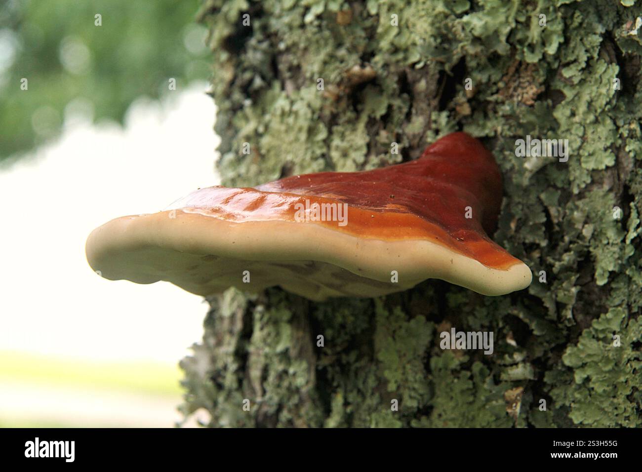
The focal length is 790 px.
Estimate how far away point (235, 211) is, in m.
0.244
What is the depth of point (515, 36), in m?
0.316
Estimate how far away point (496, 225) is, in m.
0.315
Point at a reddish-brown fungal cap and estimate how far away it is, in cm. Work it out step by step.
Pixel: (327, 249)
Opposite edges: (90, 252), (498, 213)
Span in pixels = √((498 - 90)² + (252 - 213)²) = 410 px
Actual span ≈ 13.0 cm
Distance from the camera = focal length · actual span / span in pixels = 790 · 13.0 / 410 = 25.0 cm
